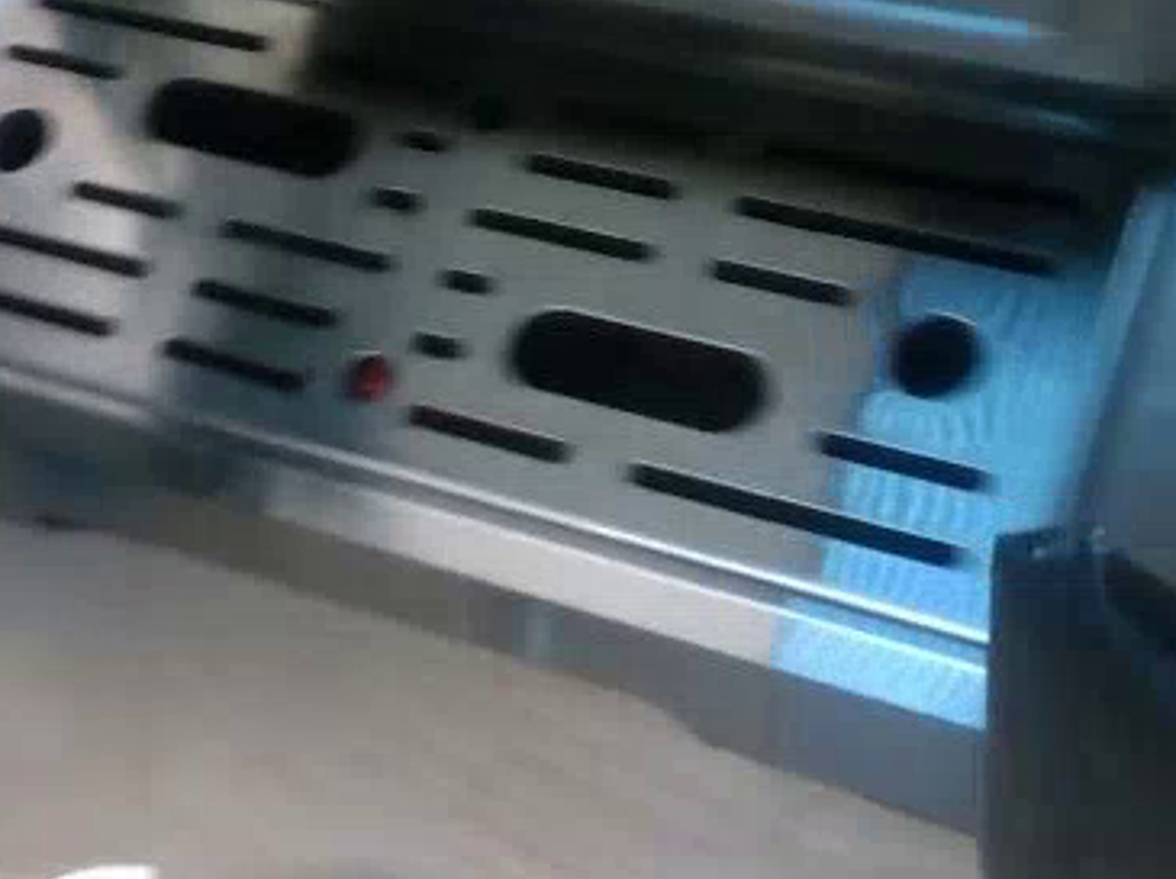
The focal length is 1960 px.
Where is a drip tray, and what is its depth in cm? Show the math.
Location: (642, 413)
Edges: (351, 596), (508, 105)
Apparent size = sqrt((508 - 351)^2 + (596 - 105)^2) = 515 px
Actual size ≈ 11.5 cm
Depth = focal length * actual size / apparent size = 1960 * 11.5 / 515 = 43.8 cm
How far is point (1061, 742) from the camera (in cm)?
10.3
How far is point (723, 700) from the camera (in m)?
0.39
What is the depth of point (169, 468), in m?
0.42
